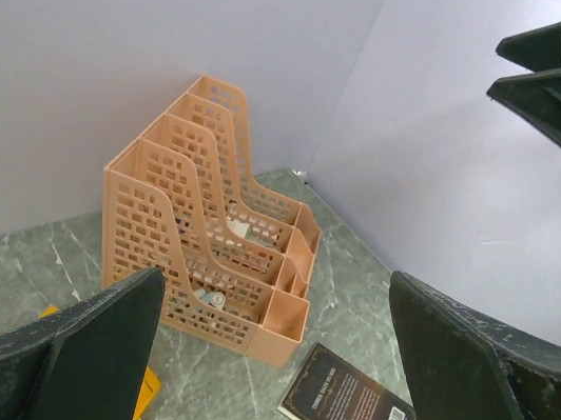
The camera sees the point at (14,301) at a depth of 24.2 in.
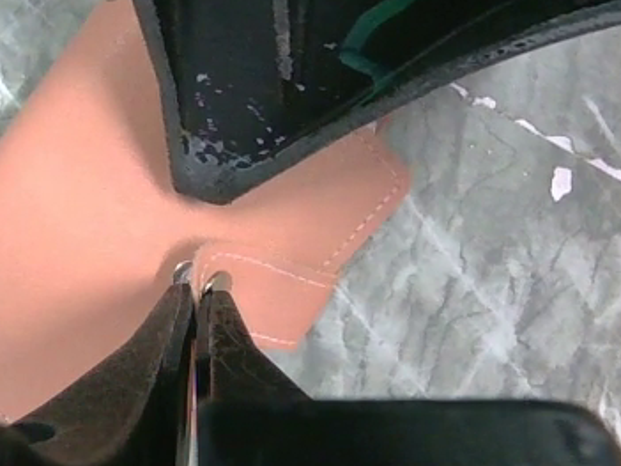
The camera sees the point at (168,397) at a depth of 3.5 in.
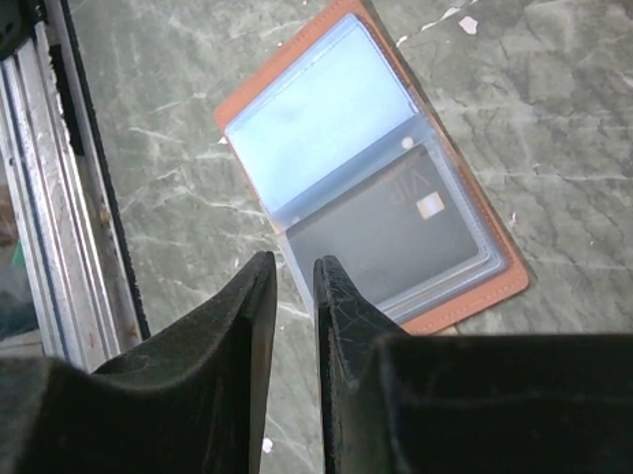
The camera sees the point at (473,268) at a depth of 8.9 in.
